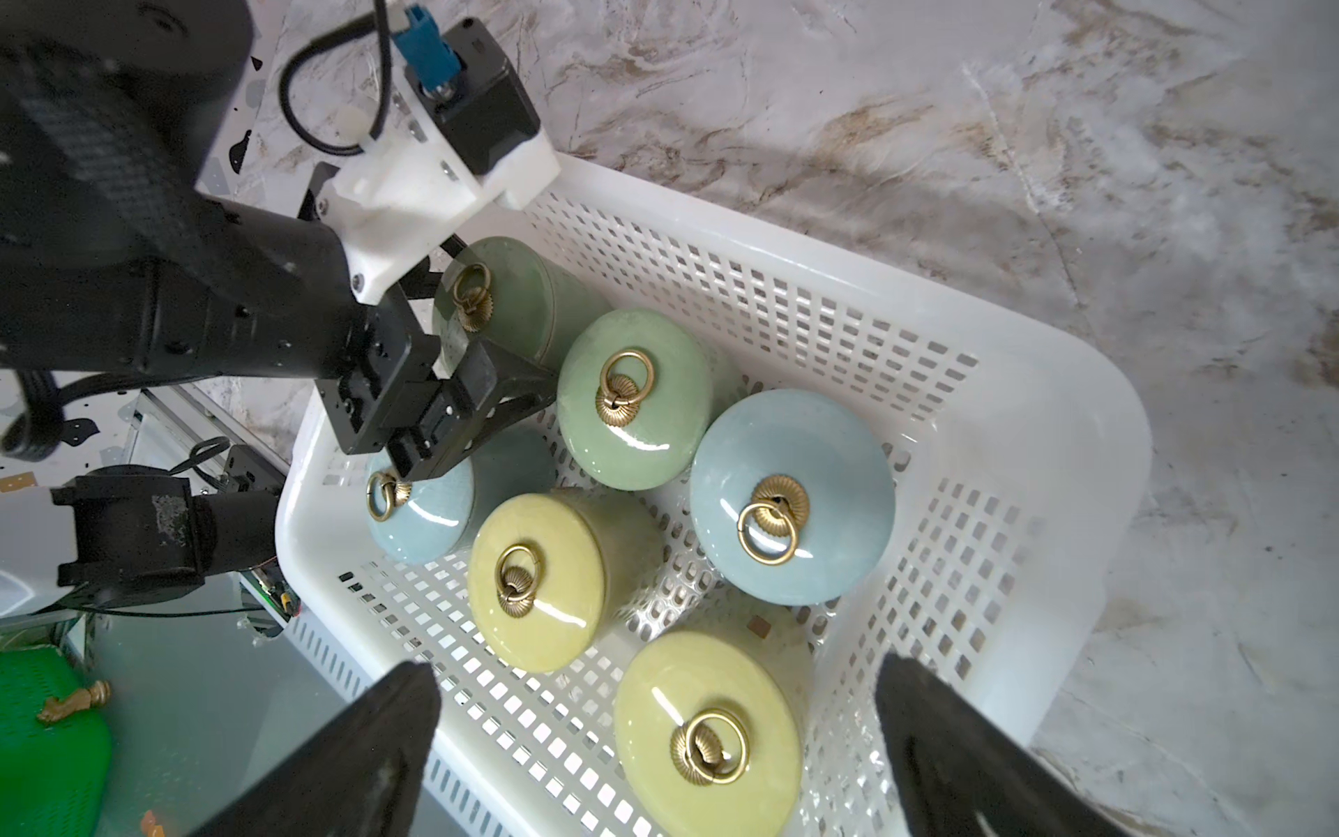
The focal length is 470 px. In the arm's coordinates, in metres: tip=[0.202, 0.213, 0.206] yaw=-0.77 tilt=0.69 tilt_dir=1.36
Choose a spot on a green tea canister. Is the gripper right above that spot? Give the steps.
Green tea canister: at (522, 296)
Going straight down, the gripper lands at: (759, 582)
Gap right in the picture ~ -0.117 m
Gap up in the picture ~ 0.121 m
Picture right, in the arm's axes = (cos(yaw), sin(yaw)) = (cos(-0.77), sin(-0.77)) = (0.718, -0.696)
Picture up, in the arm's axes = (-sin(yaw), cos(yaw)) = (0.696, 0.718)
Move = gap right * picture right + gap up * picture up = -0.117 * (0.718, -0.696) + 0.121 * (0.696, 0.718) = (0.000, 0.168) m
New position = tip + move = (0.202, 0.213) + (0.000, 0.168) = (0.202, 0.381) m
Length of the move = sqrt(0.000**2 + 0.168**2) = 0.168 m
Lined up (within 0.02 m)? 0.168 >= 0.02, so no
